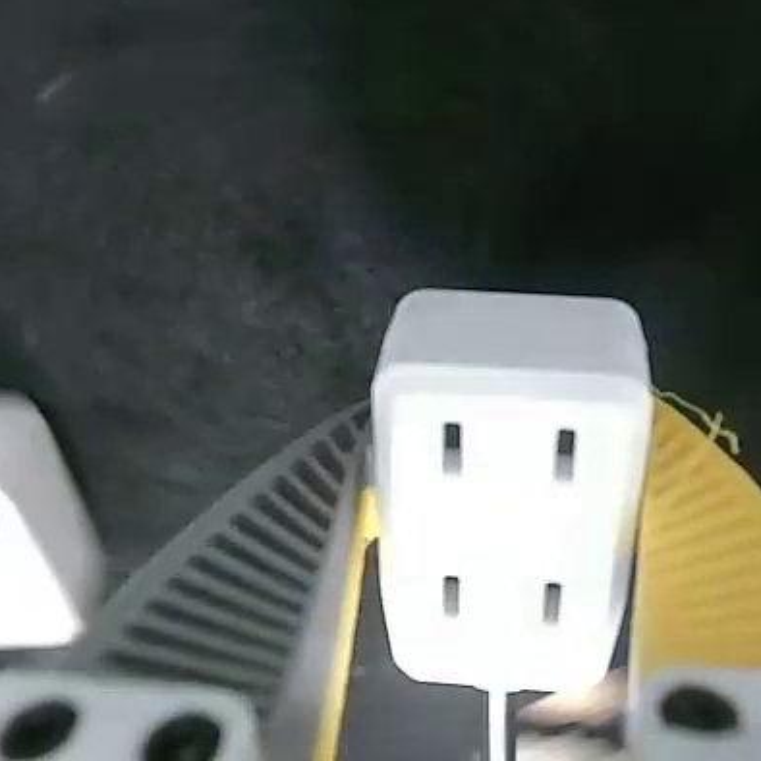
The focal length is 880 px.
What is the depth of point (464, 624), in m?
0.122
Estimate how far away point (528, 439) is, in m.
0.106
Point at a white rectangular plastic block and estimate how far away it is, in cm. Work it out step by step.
Pixel: (512, 398)
Endpoints: (376, 485), (639, 497)
Apparent span = sqrt((639 - 376)^2 + (497 - 485)^2) = 263 px
True span ≈ 3.3 cm
Distance = focal length * true span / apparent span = 880 * 3.3 / 263 = 11.0 cm
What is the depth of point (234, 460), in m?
0.162
